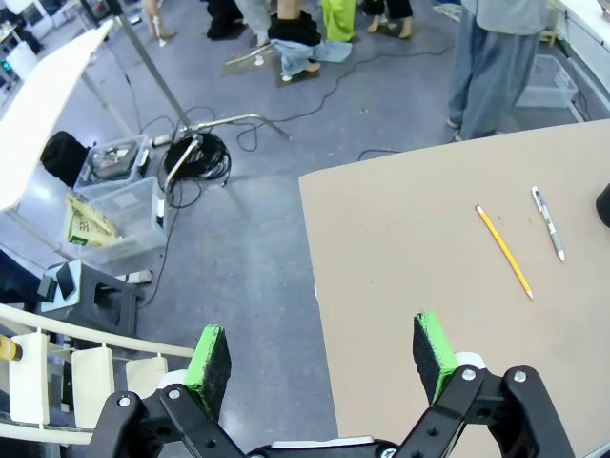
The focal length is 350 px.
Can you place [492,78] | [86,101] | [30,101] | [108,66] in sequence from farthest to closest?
[108,66] > [86,101] > [30,101] > [492,78]

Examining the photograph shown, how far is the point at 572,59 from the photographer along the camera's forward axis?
71.30 inches

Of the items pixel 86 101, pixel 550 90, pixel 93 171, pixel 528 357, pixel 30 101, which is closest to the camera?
pixel 528 357

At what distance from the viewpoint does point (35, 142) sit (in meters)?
1.03

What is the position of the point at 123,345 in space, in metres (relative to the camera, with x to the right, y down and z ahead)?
(-0.679, 0.422, 1.130)

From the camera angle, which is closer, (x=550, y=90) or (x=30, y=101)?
(x=30, y=101)

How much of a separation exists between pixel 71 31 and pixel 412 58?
5.34 m

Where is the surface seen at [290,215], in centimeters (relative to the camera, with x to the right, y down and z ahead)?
(-6.9, -9.0, 170.2)

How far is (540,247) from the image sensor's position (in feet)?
1.55

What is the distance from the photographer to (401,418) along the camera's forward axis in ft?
1.35

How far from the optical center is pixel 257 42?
252.5 centimetres

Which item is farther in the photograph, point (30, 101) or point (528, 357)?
point (30, 101)

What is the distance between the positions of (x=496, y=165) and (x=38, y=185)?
319.2 centimetres

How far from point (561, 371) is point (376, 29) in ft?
8.34

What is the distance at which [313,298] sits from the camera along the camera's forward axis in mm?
1488

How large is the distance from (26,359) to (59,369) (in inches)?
35.79

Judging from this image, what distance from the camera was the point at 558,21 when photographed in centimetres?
177.4

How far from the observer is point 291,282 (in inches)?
60.66

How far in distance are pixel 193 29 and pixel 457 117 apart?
108.81 inches

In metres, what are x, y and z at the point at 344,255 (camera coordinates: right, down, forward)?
(0.063, 0.034, 0.541)

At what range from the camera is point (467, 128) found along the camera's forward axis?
1500 millimetres

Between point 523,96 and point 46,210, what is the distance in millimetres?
3458

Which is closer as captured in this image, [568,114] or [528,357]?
[528,357]
